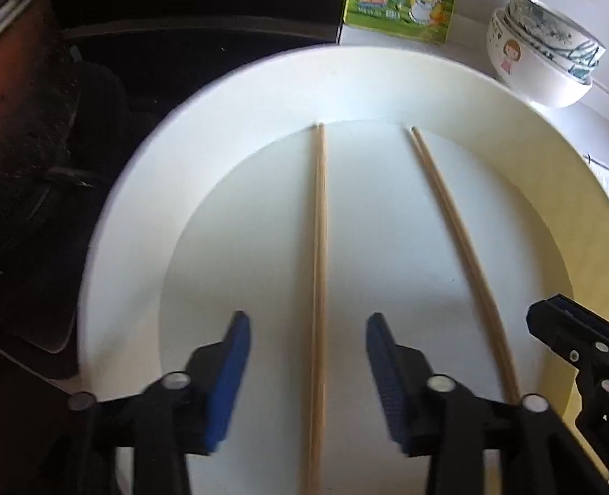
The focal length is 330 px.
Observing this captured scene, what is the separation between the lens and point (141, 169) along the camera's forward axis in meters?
0.121

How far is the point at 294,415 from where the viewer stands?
0.453 ft

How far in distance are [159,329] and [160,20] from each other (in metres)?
0.346

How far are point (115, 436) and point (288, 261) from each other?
11.9 cm

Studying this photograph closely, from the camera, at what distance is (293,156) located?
19.2 cm

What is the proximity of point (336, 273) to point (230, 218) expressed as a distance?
0.208 feet

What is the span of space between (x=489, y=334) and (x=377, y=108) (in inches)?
6.16

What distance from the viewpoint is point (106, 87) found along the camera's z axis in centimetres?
18.0

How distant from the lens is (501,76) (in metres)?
0.292

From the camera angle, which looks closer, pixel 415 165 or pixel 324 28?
pixel 415 165

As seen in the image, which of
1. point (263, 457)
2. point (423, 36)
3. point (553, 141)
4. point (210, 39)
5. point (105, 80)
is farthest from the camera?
point (423, 36)

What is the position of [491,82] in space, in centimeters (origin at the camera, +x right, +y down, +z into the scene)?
(11.9, -10.4, 16.4)

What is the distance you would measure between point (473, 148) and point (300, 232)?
141 millimetres

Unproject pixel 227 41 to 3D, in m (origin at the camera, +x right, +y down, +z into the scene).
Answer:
(-0.079, -0.209, 0.281)

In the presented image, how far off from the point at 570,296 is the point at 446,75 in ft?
0.568

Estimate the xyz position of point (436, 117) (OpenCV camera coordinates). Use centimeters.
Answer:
(9.1, -8.8, 19.9)

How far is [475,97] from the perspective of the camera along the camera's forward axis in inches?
6.94

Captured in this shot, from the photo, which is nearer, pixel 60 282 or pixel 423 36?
pixel 60 282

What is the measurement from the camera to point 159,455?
0.053m

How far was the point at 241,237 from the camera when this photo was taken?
0.170 metres

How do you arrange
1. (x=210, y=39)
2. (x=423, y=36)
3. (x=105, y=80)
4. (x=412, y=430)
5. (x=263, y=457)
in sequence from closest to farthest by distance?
1. (x=412, y=430)
2. (x=263, y=457)
3. (x=105, y=80)
4. (x=210, y=39)
5. (x=423, y=36)

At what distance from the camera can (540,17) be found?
0.182 meters

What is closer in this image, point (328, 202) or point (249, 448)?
point (249, 448)
